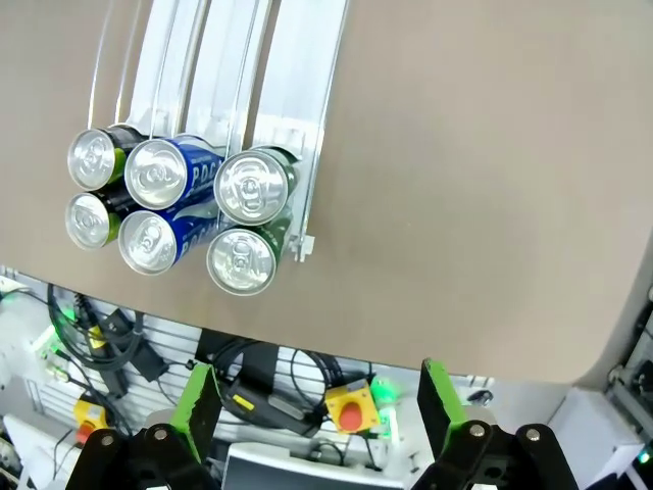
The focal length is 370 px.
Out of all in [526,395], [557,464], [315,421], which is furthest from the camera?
[526,395]

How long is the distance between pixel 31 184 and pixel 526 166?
62.8 centimetres

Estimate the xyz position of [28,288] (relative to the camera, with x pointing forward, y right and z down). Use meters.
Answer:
(0.585, -0.616, 0.071)

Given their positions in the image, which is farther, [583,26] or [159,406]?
[159,406]

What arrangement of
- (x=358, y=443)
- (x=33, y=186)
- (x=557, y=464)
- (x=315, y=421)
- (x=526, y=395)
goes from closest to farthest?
(x=557, y=464)
(x=33, y=186)
(x=315, y=421)
(x=358, y=443)
(x=526, y=395)

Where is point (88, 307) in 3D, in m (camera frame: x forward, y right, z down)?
(0.600, -0.454, 0.102)

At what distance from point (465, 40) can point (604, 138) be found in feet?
0.706

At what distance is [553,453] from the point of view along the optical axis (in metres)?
0.077

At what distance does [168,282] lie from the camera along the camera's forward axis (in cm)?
42.3

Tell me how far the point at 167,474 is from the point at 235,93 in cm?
35.3

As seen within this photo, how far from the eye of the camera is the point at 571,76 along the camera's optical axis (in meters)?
0.332

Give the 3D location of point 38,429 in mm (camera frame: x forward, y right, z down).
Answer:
(667, -744, 451)

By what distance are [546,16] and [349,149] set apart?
0.949ft

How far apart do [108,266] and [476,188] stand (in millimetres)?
453

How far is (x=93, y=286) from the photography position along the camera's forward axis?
428 mm

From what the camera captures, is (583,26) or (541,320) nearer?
(583,26)

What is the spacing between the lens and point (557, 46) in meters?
0.322

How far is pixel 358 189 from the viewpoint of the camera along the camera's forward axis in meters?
0.383

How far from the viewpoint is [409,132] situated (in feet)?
1.190

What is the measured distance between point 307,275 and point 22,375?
24.07 inches

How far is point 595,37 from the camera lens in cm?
31.2

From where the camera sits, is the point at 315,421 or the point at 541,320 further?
the point at 315,421

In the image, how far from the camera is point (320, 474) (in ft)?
2.083
